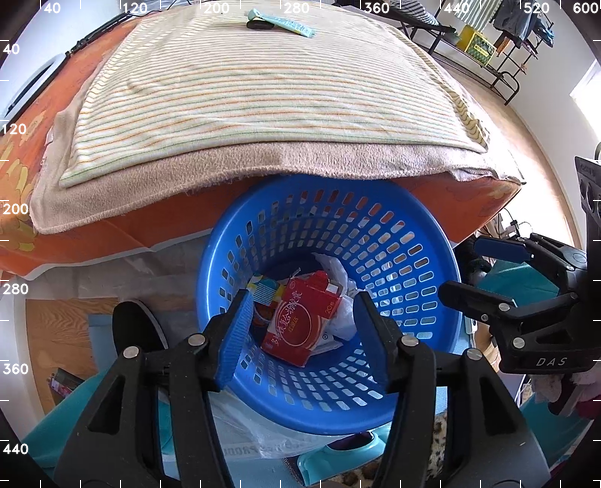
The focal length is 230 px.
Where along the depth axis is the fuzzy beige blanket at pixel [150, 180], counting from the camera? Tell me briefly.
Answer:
I'd say 12.6 cm.
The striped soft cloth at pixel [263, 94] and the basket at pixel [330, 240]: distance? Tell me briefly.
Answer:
It's about 24.7 cm.
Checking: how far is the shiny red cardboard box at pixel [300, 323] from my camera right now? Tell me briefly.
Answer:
I'd estimate 33.2 cm.
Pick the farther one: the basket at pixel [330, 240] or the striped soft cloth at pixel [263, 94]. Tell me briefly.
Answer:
The basket, it's more distant.
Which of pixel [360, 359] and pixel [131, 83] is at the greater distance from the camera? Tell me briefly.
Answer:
Pixel [360, 359], it's more distant.
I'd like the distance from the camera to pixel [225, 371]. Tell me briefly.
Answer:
Roughly 7.0 cm from the viewpoint.
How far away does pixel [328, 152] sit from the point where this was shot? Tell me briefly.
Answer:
It's roughly 15.6 cm from the lens.
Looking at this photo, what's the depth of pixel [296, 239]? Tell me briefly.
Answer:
That's 36.0 cm.
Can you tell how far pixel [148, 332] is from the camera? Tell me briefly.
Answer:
Pixel [148, 332] sits about 31.8 cm away.
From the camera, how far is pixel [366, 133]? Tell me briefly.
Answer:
Roughly 16.8 cm from the viewpoint.
